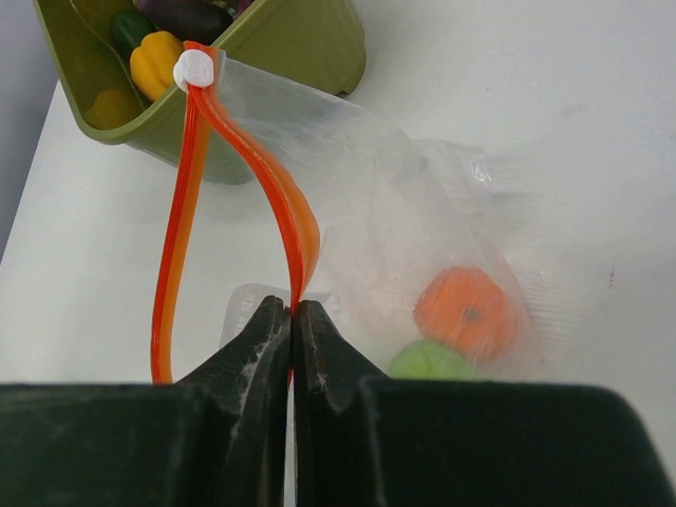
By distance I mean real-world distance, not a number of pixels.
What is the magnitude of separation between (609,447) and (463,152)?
0.407 metres

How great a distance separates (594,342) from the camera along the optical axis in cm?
34.0

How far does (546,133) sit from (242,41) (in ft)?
0.847

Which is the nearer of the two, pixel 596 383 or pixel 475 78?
pixel 596 383

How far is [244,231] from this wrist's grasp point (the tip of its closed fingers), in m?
0.357

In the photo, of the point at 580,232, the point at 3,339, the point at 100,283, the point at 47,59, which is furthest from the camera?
the point at 47,59

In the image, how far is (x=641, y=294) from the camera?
1.105 feet

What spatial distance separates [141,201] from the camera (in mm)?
574

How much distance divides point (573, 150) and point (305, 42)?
23.7 cm

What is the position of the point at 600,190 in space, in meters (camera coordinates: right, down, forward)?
(0.200, -0.048, 0.364)

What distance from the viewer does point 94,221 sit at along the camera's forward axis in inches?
23.76

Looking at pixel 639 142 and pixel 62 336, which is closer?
pixel 639 142

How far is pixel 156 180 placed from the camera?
0.571 m

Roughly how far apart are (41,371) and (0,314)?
14.9 cm

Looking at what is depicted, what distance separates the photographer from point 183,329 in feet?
1.614

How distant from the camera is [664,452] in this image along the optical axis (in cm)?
31.0

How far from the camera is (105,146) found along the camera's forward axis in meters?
0.636

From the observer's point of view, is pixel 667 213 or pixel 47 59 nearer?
pixel 667 213

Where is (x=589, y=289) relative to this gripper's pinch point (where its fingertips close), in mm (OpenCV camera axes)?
(199, 9, 201)

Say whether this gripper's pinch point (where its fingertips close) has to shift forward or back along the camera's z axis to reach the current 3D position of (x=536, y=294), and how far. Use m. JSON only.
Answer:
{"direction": "forward", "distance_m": 0.214}

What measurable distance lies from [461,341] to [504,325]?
36mm

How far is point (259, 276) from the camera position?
470 millimetres

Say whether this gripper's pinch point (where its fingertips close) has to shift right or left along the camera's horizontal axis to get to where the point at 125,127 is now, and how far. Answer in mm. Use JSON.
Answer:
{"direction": "left", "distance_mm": 158}

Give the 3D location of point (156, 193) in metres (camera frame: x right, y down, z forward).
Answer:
(-0.233, -0.077, 0.565)

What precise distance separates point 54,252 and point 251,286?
357 millimetres

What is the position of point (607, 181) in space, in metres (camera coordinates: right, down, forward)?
(0.205, -0.055, 0.364)

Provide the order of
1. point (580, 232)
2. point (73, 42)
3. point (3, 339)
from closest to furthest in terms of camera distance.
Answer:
point (580, 232) < point (73, 42) < point (3, 339)
